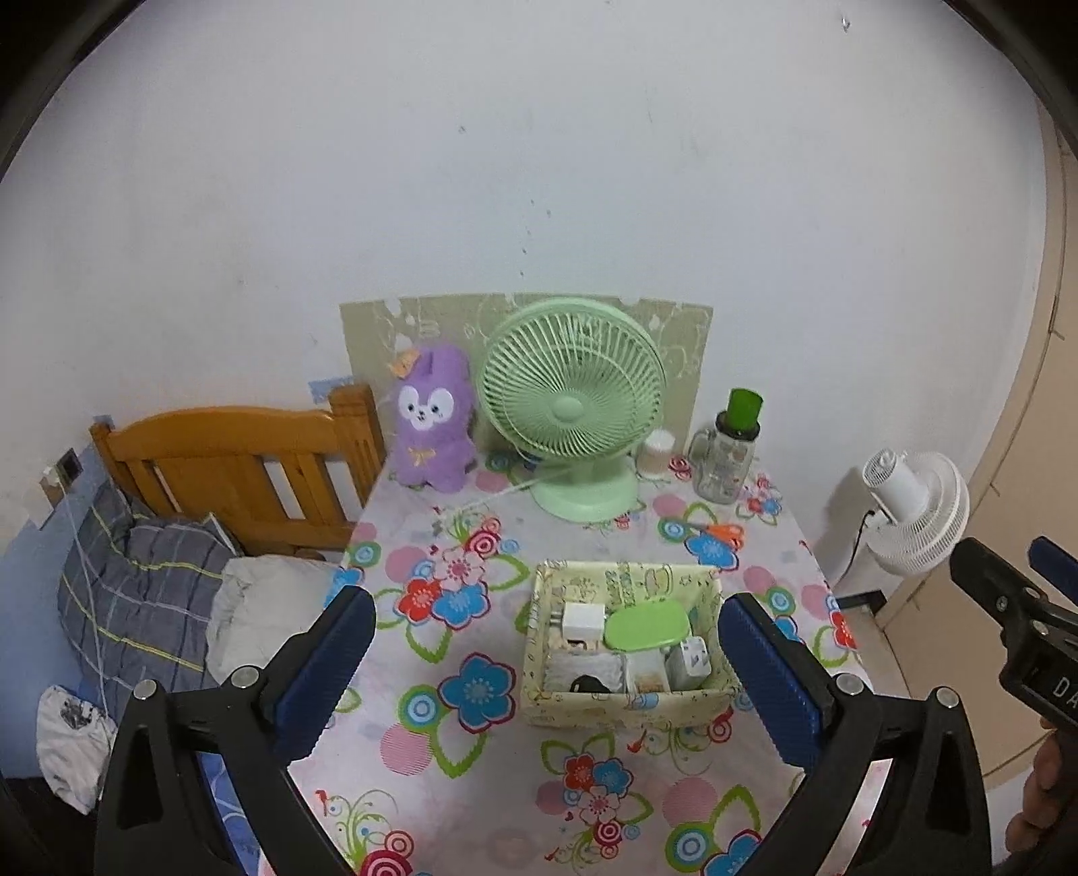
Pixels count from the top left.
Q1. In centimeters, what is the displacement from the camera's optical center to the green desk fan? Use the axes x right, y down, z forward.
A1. (2.8, -9.7, 42.6)

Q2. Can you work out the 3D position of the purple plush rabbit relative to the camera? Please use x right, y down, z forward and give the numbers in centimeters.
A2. (-16.2, -11.1, 60.0)

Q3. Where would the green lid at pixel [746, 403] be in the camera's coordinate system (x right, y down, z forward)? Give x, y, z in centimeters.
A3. (29.1, -9.8, 54.0)

